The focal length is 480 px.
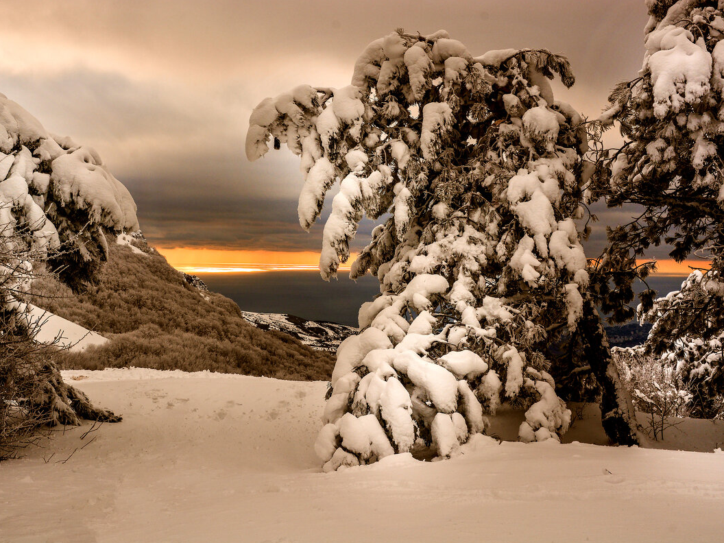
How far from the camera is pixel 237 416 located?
889 cm

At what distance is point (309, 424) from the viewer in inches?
347

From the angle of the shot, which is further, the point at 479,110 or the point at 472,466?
the point at 479,110

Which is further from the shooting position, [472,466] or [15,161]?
[15,161]

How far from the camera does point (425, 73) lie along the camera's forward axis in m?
6.57

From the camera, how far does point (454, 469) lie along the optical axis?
419 cm

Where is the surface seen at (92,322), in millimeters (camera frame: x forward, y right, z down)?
(19397, -11016, 2090)

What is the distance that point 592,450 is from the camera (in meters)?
4.73

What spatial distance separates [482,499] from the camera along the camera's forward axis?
323 cm

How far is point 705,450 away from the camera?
7.83 m

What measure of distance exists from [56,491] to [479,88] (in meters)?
6.58

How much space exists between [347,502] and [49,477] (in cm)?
325

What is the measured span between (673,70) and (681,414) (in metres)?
14.4

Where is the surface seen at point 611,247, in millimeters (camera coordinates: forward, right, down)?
(8268, 4153, -406)

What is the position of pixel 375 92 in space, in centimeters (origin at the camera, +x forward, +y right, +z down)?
(689, 18, -253)

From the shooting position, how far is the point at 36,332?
553 centimetres

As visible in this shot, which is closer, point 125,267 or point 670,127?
point 670,127

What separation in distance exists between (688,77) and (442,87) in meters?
2.91

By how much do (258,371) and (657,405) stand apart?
13.5 metres

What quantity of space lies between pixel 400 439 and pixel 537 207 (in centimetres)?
325

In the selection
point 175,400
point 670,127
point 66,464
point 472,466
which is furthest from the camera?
point 175,400

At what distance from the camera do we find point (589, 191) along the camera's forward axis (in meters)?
7.35

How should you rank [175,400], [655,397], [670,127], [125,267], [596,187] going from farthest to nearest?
[125,267], [655,397], [175,400], [596,187], [670,127]
